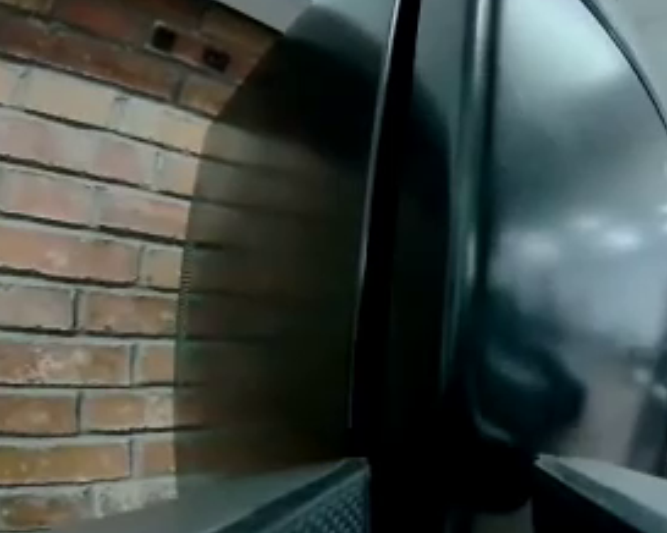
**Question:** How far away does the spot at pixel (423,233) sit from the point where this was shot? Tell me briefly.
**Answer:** 104 mm or so.

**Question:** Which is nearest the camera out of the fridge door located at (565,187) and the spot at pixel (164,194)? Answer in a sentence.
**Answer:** Pretty sure it's the fridge door located at (565,187).

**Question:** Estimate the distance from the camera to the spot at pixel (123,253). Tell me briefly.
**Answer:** 436 mm from the camera.

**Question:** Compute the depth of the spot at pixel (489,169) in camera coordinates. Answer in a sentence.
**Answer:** The camera is 99 mm from the spot at pixel (489,169).

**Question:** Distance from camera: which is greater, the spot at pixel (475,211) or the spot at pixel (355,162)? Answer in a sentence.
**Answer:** It's the spot at pixel (355,162).

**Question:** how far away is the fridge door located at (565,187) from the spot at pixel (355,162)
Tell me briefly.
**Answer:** Approximately 75 mm.

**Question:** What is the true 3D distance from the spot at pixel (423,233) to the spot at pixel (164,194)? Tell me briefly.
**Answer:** roughly 434 mm

